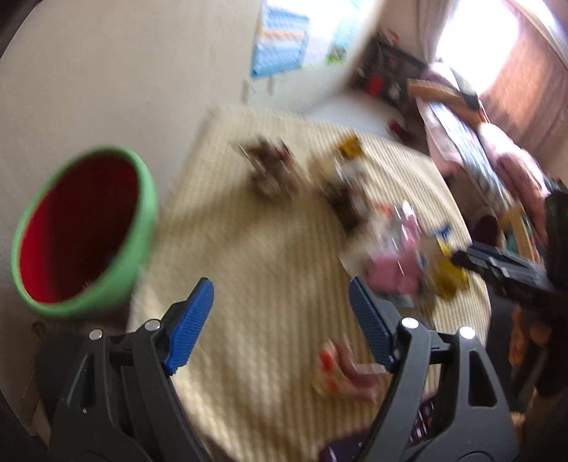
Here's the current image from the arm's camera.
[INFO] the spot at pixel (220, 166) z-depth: 11 inches
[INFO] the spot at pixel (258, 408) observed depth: 5 inches
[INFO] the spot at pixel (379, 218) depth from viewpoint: 9 inches
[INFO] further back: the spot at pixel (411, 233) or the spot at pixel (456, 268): the spot at pixel (411, 233)
